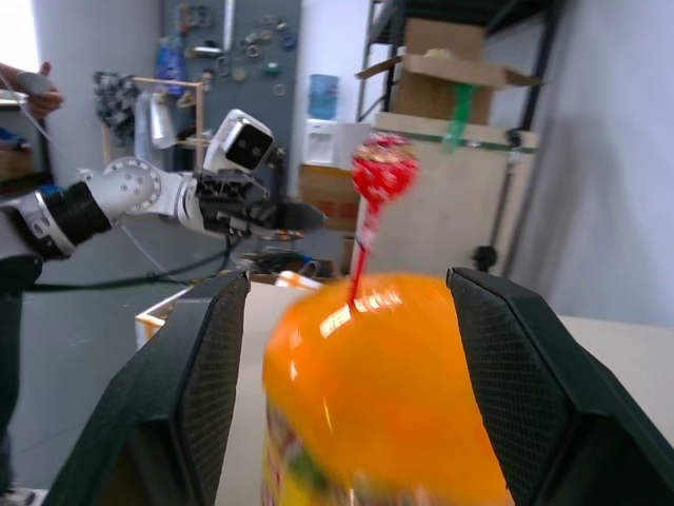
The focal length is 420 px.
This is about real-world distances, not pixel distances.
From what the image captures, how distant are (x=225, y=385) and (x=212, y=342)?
0.010 meters

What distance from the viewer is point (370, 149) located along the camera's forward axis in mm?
200

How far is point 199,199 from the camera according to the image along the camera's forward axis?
16.22 inches

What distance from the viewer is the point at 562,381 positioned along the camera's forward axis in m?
0.059

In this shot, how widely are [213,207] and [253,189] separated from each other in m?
0.044

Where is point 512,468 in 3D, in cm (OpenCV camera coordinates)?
(3.1, 3.7, 7.1)

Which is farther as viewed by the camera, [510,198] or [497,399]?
[510,198]

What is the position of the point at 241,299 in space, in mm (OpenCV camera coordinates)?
(-20, 11, 95)

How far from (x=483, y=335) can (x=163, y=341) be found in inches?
2.37

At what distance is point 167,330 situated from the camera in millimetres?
70

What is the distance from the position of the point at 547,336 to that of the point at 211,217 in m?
0.383

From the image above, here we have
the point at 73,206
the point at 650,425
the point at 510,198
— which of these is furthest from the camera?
the point at 510,198

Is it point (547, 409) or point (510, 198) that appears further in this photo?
point (510, 198)

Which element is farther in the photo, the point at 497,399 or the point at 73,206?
the point at 73,206

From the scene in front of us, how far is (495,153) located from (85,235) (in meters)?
0.881

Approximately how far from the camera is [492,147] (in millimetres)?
980

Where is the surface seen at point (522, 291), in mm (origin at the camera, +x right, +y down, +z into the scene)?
(36, 7, 79)

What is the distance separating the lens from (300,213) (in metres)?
0.410

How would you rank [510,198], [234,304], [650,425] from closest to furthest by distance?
[650,425] < [234,304] < [510,198]

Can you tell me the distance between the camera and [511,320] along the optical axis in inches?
2.85

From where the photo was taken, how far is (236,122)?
39.0 cm

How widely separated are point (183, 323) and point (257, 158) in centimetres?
35.7

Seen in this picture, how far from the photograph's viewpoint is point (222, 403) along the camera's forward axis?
7.3 cm
